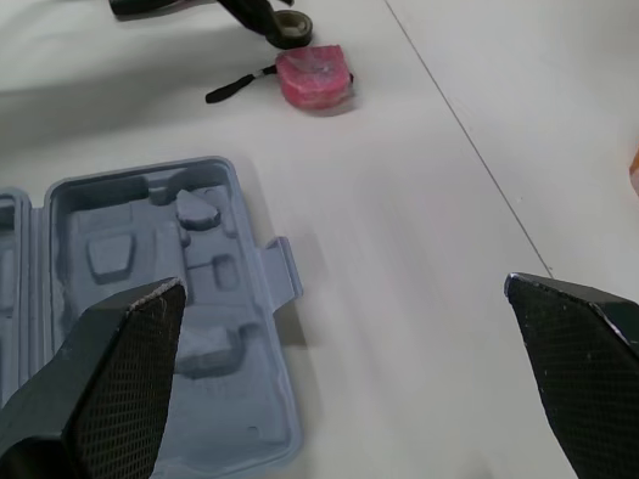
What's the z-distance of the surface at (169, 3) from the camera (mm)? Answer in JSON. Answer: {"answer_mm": 426}
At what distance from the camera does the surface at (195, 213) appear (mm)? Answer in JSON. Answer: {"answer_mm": 307}
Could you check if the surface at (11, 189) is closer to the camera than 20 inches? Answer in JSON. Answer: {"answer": true}
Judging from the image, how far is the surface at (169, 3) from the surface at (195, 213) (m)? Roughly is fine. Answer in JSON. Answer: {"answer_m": 0.24}
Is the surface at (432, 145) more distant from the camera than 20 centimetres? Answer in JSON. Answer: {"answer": true}
